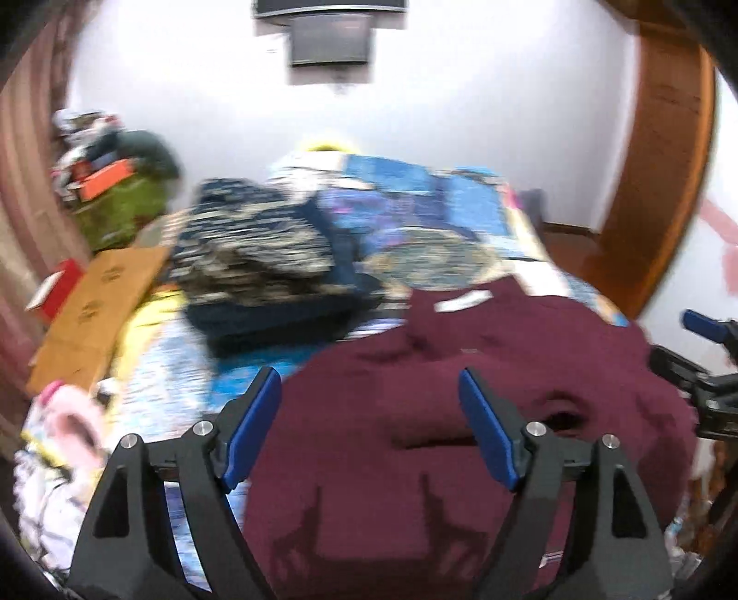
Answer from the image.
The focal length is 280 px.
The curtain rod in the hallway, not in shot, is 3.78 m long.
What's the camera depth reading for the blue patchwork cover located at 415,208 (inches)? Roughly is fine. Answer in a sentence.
That's 27 inches.
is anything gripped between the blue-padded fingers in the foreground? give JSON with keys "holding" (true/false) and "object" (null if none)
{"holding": false, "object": null}
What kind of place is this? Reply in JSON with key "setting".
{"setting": "cluttered room in a home, likely a bedroom"}
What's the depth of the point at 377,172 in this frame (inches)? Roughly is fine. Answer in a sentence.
It's 29 inches away.
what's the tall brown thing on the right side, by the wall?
a wooden door
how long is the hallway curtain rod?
The hallway curtain rod is 3.78 m long.
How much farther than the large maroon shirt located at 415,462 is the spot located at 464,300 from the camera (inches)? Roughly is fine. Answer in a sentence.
My estimate is 7 inches.
